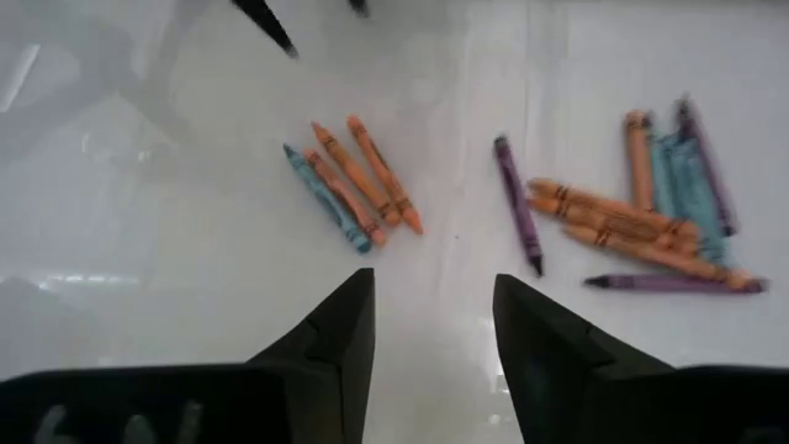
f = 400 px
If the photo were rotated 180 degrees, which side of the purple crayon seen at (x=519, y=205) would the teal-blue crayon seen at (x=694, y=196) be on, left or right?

Left.

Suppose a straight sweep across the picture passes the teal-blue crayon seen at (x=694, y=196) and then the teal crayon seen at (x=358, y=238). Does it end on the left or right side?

Left.

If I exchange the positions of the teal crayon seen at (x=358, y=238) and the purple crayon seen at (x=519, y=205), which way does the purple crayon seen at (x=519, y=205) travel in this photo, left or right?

Left.

